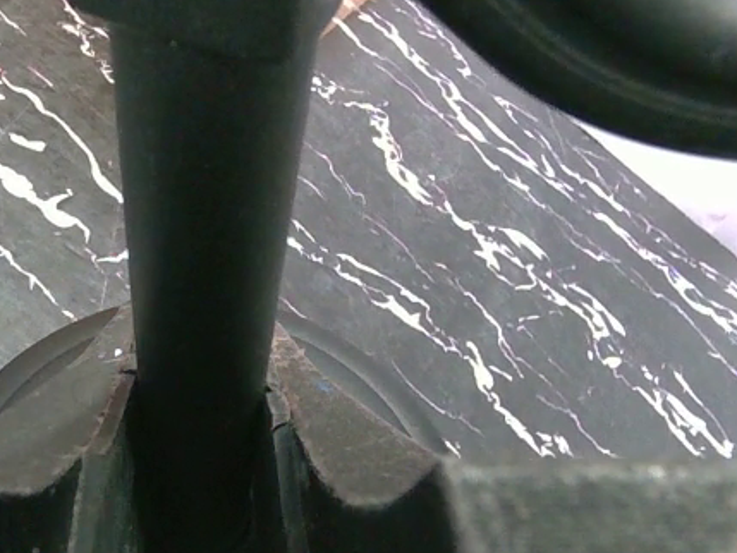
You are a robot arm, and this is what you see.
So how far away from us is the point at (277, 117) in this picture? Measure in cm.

6.1cm.

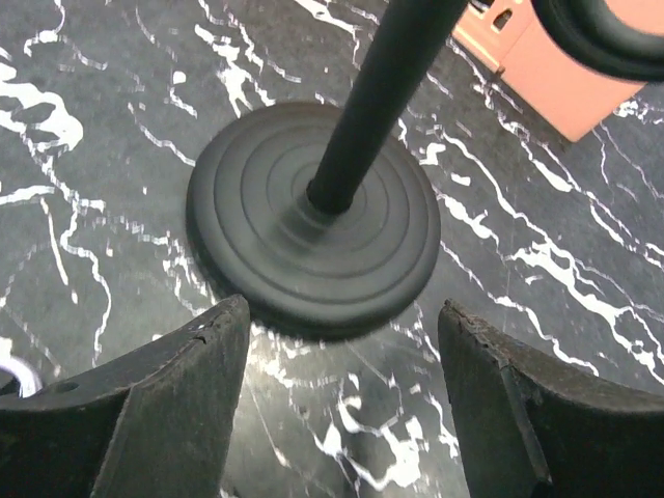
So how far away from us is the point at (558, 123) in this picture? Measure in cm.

27.5cm.

